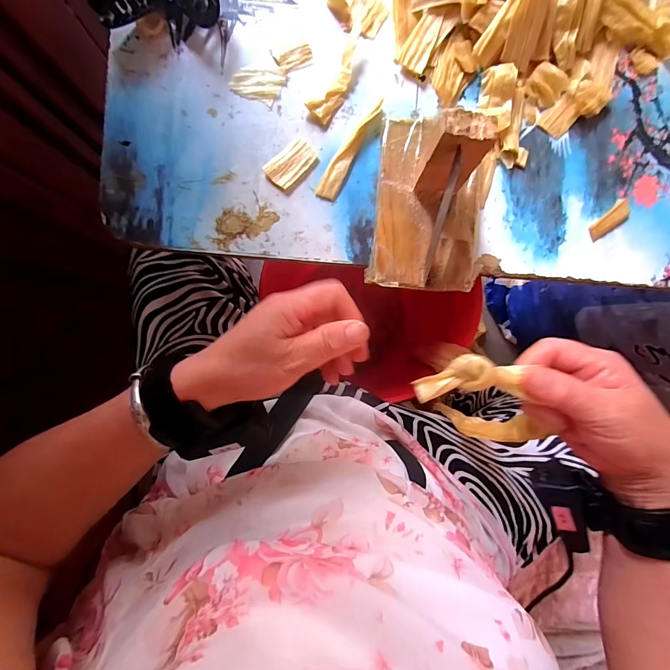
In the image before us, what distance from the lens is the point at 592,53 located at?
32.6 centimetres

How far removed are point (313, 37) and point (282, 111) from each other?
71 millimetres

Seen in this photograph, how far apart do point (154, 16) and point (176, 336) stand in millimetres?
284

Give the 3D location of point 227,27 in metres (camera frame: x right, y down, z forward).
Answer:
(-0.093, -0.267, 0.301)

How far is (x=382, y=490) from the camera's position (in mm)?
288

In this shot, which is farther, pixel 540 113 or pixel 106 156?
pixel 540 113

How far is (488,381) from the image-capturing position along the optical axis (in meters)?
0.233

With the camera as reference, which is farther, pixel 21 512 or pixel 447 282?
pixel 447 282

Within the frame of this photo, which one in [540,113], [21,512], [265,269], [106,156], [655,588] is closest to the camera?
[21,512]

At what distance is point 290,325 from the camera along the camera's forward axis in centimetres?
22.3

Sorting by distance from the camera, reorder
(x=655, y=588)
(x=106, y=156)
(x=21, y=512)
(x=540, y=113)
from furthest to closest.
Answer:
1. (x=540, y=113)
2. (x=106, y=156)
3. (x=655, y=588)
4. (x=21, y=512)

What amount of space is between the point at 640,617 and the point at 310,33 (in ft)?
1.726

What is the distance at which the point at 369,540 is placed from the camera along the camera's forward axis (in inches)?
9.75

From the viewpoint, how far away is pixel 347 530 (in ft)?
0.820

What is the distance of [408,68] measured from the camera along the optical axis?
1.017 ft

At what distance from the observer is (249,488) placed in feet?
0.916

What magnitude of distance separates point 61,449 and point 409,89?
1.285ft

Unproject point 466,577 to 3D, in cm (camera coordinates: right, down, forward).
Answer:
(8.9, 16.5, 23.7)

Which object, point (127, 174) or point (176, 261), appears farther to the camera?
point (176, 261)

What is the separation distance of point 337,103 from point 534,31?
0.179 m

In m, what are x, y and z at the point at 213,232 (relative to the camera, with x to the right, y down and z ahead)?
(-0.106, -0.089, 0.302)

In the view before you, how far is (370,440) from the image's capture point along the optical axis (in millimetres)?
359

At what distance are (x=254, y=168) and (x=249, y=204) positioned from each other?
0.032 m
